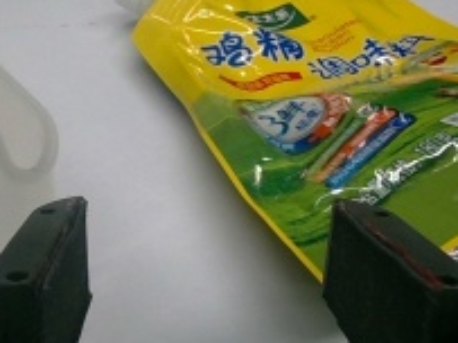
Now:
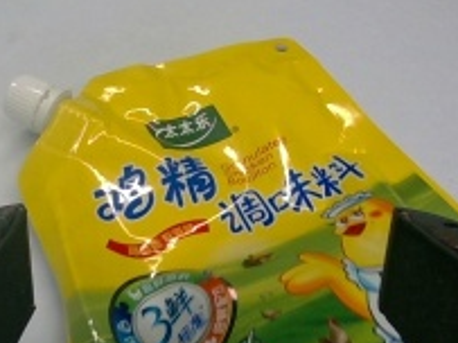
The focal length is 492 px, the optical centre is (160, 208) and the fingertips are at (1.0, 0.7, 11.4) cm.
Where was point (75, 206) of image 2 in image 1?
[187, 52]
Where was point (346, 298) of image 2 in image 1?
[448, 78]
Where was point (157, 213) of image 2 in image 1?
[256, 64]
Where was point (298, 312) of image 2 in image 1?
[407, 89]
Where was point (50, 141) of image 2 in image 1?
[158, 12]
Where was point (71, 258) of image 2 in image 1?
[193, 75]
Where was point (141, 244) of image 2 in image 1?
[246, 82]
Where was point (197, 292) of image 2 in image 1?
[307, 99]
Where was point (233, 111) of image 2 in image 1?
[308, 7]
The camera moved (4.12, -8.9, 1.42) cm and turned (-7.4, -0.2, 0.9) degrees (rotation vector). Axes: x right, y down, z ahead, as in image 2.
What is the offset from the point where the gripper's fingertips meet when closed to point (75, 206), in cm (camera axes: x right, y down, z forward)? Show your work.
Same point in image 1: (187, 52)
Lens distortion: small
With the camera's turn undone = (187, 52) rotated by (7.4, 0.2, -0.9) degrees = (187, -22)
Parallax in y = -22 - 206 = -228 px
Pixels from centre = -22 - 208 = -230 px
Depth = (focal length × move down - pixels from centre × move ahead) / parallax = (492 × (-8.9) - (-230) × 1.42) / (-228) = (-4378.8 - (-326.6)) / (-228) = -4052.2 / (-228) = 17.8 cm
Right of the camera = (x - centre x) × depth / focal length = (75 - 160) × 17.8 / 492 = -3.1 cm
Down from the camera = (y - centre y) × depth / focal length = (206 - 208) × 17.8 / 492 = -0.1 cm
From the fingertips = (right, down, depth) - fingertips = (-3.1, -0.1, 17.8) - (1.0, 0.7, 11.4) = (-4.1, -0.8, 6.4) cm
If I closed now, would that point be between the fingertips? no
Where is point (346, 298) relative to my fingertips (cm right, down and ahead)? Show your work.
Same point in image 1: (448, 78)
Lens distortion: small
With the camera's turn undone = (448, 78) rotated by (7.4, 0.2, -0.9) degrees = (461, 2)
Parallax in y = 2 - 298 = -296 px
Pixels from centre = 2 - 208 = -206 px
Depth = (focal length × move down - pixels from centre × move ahead) / parallax = (492 × (-8.9) - (-206) × 1.42) / (-296) = (-4378.8 - (-292.52)) / (-296) = -4086.28 / (-296) = 13.8 cm
Right of the camera = (x - centre x) × depth / focal length = (346 - 160) × 13.8 / 492 = 5.2 cm
Down from the camera = (y - centre y) × depth / focal length = (298 - 208) × 13.8 / 492 = 2.5 cm
From the fingertips = (right, down, depth) - fingertips = (5.2, 2.5, 13.8) - (1.0, 0.7, 11.4) = (4.2, 1.8, 2.4) cm
If I closed now, would that point be between the fingertips? no
